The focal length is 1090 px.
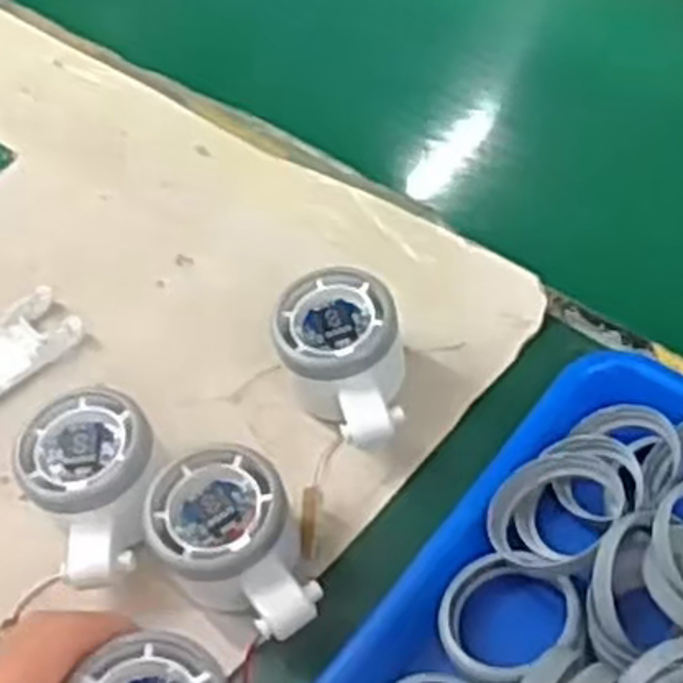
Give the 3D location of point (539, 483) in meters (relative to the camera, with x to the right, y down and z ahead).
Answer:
(0.087, 0.062, 0.471)

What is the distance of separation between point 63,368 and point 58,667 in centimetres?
21.6

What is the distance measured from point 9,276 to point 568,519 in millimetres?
323

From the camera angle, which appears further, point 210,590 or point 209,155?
point 209,155

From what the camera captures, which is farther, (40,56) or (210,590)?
(40,56)

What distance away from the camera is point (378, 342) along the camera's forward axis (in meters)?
0.496

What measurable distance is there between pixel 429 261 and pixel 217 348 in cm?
11.8

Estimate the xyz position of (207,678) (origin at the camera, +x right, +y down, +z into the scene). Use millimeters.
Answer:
(-47, 120, 393)

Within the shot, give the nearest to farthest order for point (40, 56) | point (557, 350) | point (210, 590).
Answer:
point (210, 590)
point (557, 350)
point (40, 56)

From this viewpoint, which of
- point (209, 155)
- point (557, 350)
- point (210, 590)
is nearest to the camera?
point (210, 590)

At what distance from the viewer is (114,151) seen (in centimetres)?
65.2

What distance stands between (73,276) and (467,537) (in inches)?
10.65

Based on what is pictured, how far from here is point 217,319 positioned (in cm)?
56.9

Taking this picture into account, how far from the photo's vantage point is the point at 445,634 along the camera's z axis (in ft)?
1.441

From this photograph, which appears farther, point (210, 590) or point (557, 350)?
point (557, 350)

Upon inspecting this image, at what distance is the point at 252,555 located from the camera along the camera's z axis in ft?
1.440

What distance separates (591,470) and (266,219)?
243 mm

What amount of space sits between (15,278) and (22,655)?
0.278 m

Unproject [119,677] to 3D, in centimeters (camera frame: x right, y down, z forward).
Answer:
(-7.7, 11.8, 39.1)

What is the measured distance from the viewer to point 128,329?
22.62 inches

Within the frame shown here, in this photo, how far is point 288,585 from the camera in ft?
1.452

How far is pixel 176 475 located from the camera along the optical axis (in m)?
0.459

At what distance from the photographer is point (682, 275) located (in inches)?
37.23
